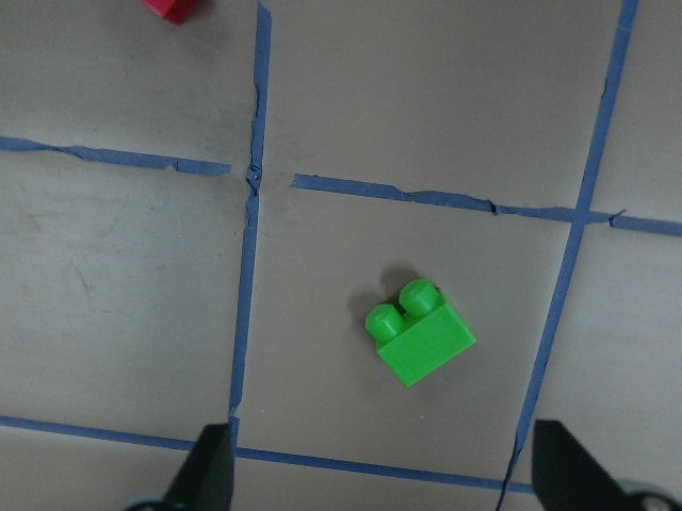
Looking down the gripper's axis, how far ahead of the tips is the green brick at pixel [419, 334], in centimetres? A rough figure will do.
19 centimetres or so.

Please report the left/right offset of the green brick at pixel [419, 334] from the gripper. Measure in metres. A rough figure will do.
Probably 0.04 metres right.

